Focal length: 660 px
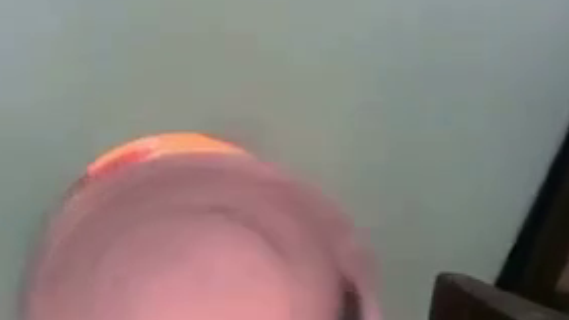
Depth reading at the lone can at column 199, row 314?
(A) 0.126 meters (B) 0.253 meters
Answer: (A)
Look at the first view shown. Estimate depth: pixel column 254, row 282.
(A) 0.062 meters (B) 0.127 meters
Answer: (B)
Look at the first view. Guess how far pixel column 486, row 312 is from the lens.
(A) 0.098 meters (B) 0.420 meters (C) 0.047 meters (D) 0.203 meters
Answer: (A)
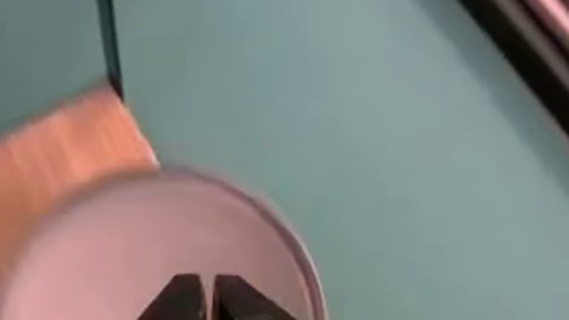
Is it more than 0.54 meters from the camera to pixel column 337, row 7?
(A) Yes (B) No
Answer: (B)
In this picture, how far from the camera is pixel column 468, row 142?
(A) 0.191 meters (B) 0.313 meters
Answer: (B)
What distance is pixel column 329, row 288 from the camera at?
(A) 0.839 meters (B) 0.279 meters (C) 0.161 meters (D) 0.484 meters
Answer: (B)
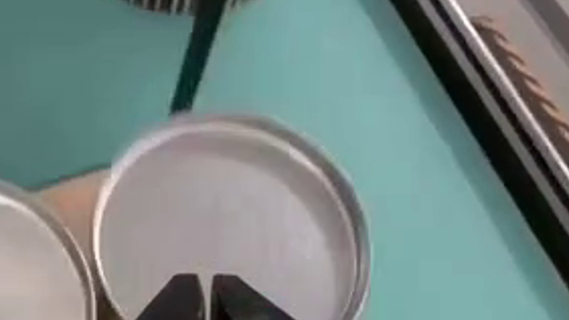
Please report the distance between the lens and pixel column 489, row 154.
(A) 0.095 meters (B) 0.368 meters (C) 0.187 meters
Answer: (B)
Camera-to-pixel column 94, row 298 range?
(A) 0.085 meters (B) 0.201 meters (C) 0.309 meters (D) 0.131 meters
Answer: (D)
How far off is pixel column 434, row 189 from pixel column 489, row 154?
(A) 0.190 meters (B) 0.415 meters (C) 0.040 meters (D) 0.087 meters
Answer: (C)
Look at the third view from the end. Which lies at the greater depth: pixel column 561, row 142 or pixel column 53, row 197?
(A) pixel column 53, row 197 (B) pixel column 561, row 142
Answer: (B)
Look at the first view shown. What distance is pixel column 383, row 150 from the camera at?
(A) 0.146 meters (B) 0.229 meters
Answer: (A)
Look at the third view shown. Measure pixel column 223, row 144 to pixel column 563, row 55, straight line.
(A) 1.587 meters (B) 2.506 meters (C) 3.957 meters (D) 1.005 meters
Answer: (A)
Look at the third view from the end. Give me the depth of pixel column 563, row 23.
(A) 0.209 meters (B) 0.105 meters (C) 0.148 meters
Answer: (C)
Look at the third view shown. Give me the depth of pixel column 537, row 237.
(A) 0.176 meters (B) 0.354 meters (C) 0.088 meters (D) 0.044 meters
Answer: (B)
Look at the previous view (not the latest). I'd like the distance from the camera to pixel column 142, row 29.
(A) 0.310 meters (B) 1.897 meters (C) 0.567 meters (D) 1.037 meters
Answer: (A)
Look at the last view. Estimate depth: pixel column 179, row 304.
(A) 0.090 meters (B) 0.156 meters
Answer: (A)
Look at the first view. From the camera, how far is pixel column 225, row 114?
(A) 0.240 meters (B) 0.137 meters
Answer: (B)
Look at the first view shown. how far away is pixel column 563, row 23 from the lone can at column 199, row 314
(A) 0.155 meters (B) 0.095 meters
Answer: (B)
